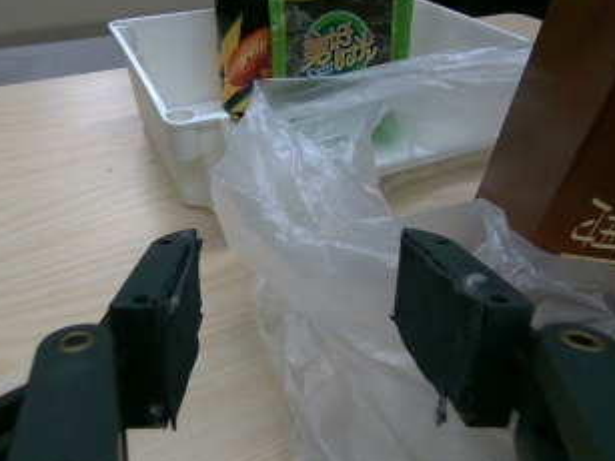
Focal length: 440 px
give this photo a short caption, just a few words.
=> gripper over a crumpled plastic bag
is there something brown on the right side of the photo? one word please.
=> yes
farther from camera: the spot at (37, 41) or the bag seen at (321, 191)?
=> spot at (37, 41)
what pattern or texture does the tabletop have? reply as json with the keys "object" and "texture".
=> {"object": "tabletop", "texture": "light wood grain"}
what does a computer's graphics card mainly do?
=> renders images for the display
